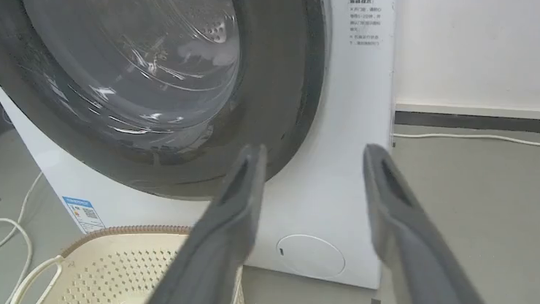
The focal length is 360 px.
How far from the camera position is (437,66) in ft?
2.818

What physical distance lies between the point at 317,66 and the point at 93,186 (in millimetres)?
504

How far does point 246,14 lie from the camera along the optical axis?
33.3cm

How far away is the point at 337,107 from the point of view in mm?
395

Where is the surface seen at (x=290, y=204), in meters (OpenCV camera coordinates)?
(0.029, 0.075, 0.520)

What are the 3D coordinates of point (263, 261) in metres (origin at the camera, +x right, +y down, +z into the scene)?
(-0.012, 0.189, 0.633)

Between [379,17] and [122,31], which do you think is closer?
[379,17]

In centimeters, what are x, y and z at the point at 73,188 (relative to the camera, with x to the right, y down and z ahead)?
(-35.6, 6.5, 68.5)

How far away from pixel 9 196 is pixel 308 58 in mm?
1012

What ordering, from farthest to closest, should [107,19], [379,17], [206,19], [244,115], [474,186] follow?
[474,186] > [107,19] > [206,19] > [244,115] > [379,17]

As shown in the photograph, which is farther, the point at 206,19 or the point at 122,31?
the point at 122,31

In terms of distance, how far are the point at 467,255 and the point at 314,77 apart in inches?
20.35

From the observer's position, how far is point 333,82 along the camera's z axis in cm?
37.8

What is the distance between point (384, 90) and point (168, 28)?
28.7 cm

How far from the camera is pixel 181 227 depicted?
585mm

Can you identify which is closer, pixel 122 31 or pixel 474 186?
pixel 122 31

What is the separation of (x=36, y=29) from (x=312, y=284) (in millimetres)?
575

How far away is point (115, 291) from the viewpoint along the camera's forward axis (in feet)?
2.162

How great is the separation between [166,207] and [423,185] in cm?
54.9

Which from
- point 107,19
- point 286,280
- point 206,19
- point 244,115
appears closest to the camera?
point 244,115

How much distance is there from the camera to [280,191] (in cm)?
50.9

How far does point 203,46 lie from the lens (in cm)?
46.1

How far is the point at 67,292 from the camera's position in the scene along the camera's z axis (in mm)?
589
